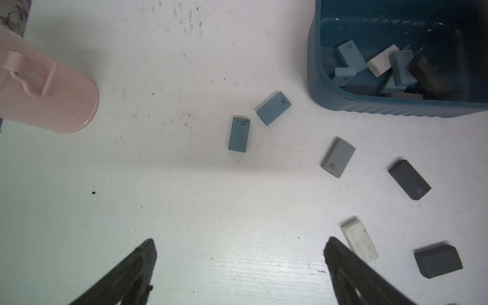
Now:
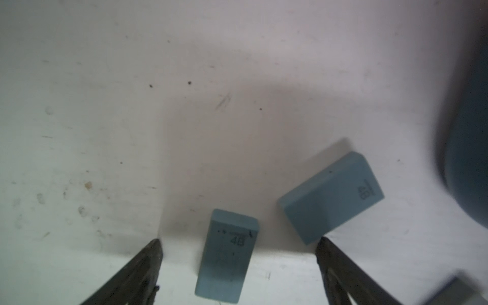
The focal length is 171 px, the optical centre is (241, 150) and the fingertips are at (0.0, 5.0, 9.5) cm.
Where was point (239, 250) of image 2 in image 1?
[243, 127]
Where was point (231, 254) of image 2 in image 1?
[241, 129]
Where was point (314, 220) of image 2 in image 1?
[267, 115]
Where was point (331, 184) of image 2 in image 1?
[271, 100]
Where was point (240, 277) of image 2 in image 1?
[245, 138]
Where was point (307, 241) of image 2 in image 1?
[267, 124]
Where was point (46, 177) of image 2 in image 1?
[175, 113]
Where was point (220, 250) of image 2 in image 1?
[236, 128]
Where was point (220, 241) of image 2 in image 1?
[236, 124]
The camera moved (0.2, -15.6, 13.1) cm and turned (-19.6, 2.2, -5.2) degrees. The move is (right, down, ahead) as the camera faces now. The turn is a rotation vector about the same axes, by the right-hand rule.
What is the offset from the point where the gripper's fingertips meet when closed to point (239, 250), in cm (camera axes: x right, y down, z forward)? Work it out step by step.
In image 1: (243, 127)
Lens distortion: small
Without the rotation = (243, 127) rotated by (19.6, -2.2, 5.2) degrees = (241, 62)
Shift in y = 62 − 250 = -188 px
Pixels from centre = 62 − 150 = -88 px
Depth = (focal length × move down − pixels from centre × move ahead) ÷ shift = (171 × (-15.6) − (-88) × 13.1) ÷ (-188) = (-2667.6 − (-1152.8)) ÷ (-188) = -1514.8 ÷ (-188) = 8.1 cm
Right of the camera ≈ -0.1 cm
Down from the camera ≈ 4.4 cm
From the fingertips = (right, down, depth) − fingertips = (-0.1, 4.4, 8.1) − (0.0, 5.0, 9.5) = (-0.1, -0.6, -1.4) cm
Between the fingers? maybe
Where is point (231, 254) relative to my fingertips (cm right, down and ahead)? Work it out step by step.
In image 1: (241, 129)
Lens distortion: small
Without the rotation = (241, 129) rotated by (19.6, -2.2, 5.2) degrees = (239, 64)
Shift in y = 64 − 254 = -190 px
Pixels from centre = 64 − 150 = -86 px
Depth = (focal length × move down − pixels from centre × move ahead) ÷ shift = (171 × (-15.6) − (-86) × 13.1) ÷ (-190) = (-2667.6 − (-1126.6)) ÷ (-190) = -1541 ÷ (-190) = 8.1 cm
Right of the camera ≈ -0.5 cm
Down from the camera ≈ 4.6 cm
From the fingertips = (right, down, depth) − fingertips = (-0.5, 4.6, 8.1) − (0.0, 5.0, 9.5) = (-0.5, -0.4, -1.4) cm
Between the fingers? maybe
